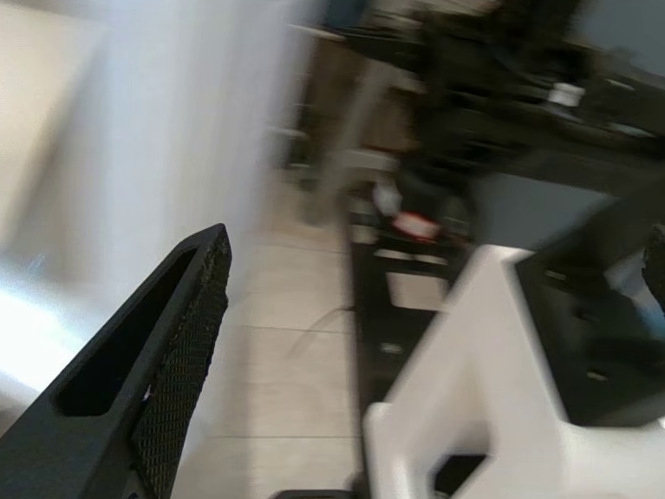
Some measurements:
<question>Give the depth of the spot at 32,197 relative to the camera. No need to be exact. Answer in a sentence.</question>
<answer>The spot at 32,197 is at a depth of 2 ft.</answer>
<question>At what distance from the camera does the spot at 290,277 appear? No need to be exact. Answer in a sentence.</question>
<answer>Along the camera's viewing axis, the spot at 290,277 is 6 ft out.</answer>
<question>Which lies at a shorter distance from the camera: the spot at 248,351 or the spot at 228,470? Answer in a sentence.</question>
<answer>In the depth comparison of the spot at 248,351 and the spot at 228,470, the closer one is the spot at 228,470.</answer>
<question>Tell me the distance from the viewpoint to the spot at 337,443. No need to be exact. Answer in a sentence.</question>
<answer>The camera sees the spot at 337,443 at a depth of 5 ft.</answer>
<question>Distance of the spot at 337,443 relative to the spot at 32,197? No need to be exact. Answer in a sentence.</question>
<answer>distance from the spot at 32,197 to the spot at 337,443 is roughly 4 ft</answer>
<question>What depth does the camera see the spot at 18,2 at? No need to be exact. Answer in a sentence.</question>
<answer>In camera coordinates, the spot at 18,2 has a depth of 2 ft.</answer>
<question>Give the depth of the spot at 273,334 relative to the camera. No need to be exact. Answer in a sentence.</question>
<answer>Looking through the camera, the spot at 273,334 is about 5 ft away.</answer>
